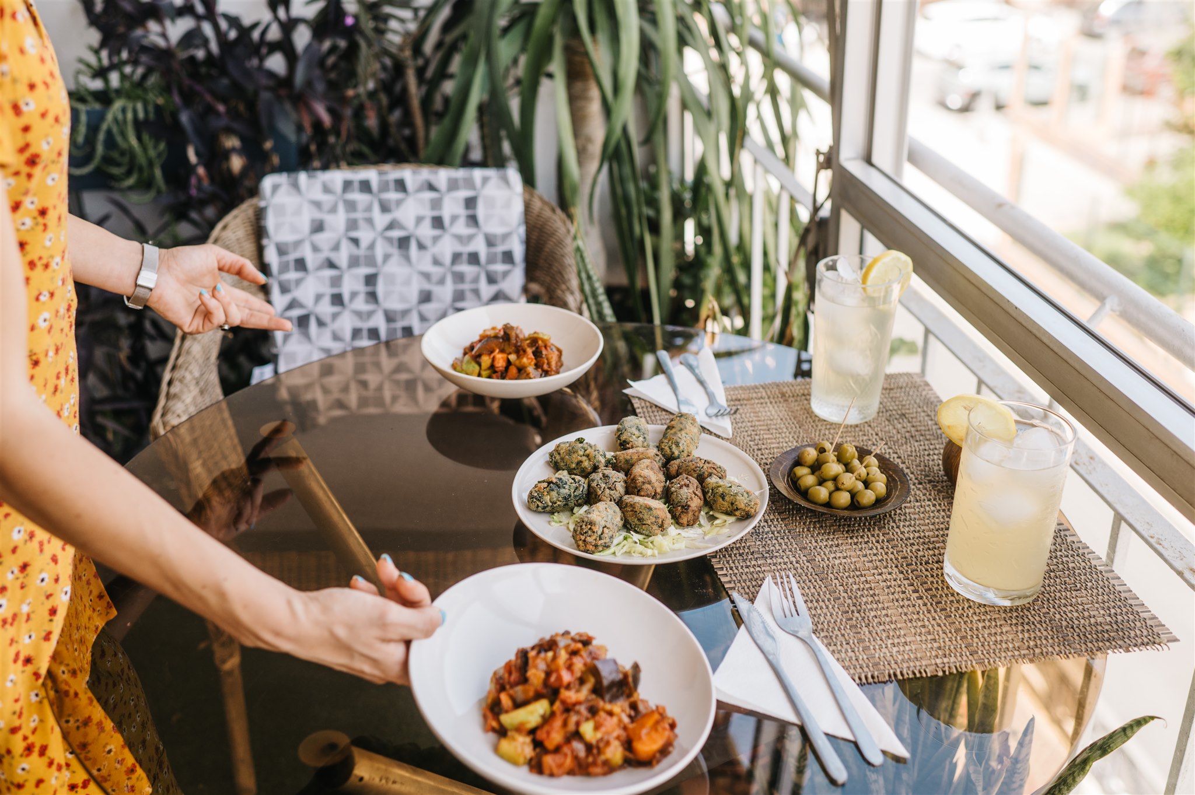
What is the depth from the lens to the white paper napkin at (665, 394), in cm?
129.2
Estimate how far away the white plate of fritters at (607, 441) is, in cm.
100.9
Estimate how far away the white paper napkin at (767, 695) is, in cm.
77.1
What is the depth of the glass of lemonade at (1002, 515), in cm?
84.9
